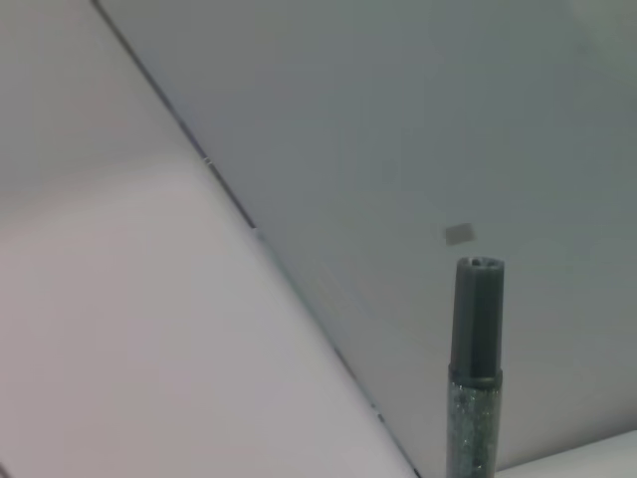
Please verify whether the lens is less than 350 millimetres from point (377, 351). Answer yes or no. No
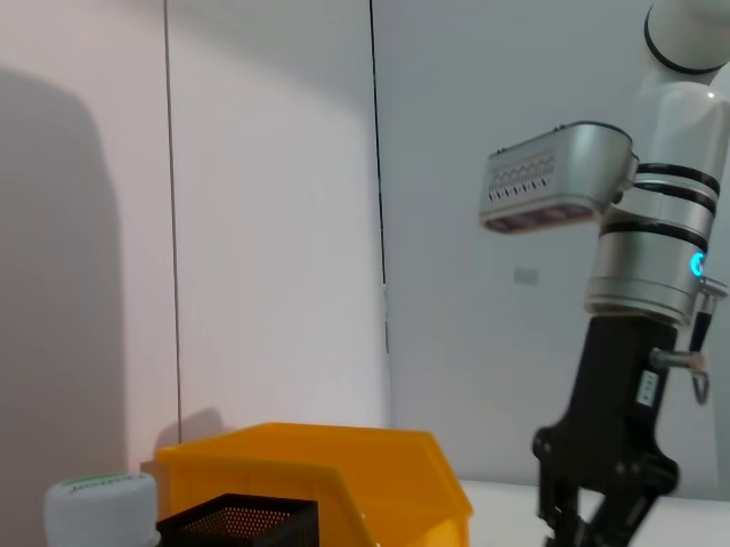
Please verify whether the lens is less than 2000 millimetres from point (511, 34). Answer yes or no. Yes
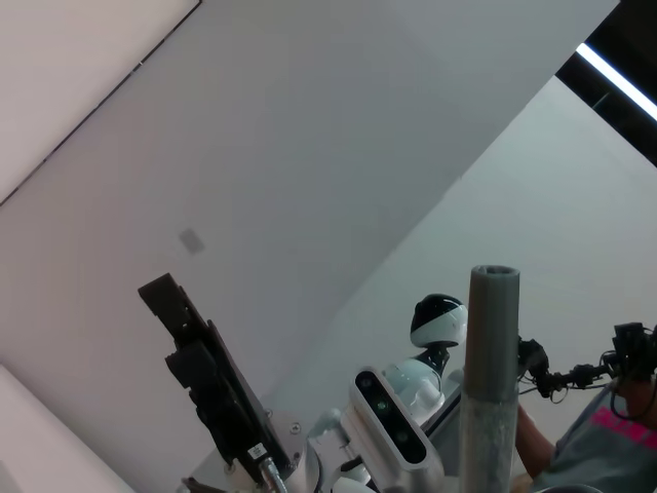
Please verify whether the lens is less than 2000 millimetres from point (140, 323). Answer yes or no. Yes
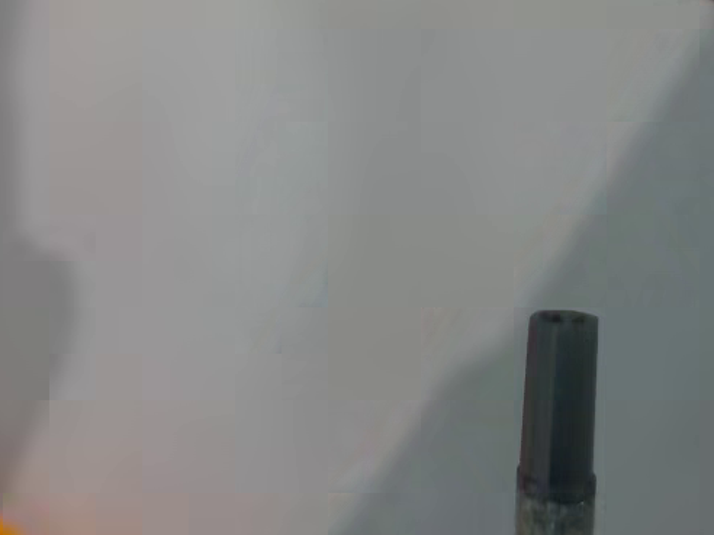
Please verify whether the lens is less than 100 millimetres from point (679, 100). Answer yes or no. No
